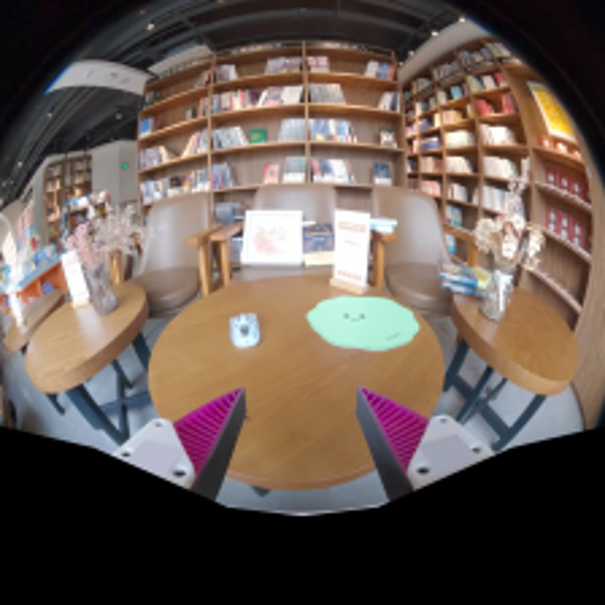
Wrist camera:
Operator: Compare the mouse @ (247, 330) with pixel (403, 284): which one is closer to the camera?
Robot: The mouse @ (247, 330)
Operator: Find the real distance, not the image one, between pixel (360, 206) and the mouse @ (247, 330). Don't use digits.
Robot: Eighty-four inches
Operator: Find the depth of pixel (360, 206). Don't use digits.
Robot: Eighty-seven inches
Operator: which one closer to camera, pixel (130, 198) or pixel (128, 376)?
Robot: Pixel (128, 376)
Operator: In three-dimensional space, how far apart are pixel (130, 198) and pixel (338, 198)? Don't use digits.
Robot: Two hundred sixteen inches
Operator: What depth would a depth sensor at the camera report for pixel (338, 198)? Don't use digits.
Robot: Eighty-six inches
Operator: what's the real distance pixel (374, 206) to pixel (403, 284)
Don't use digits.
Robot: Twenty inches
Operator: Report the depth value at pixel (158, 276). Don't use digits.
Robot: Forty-two inches
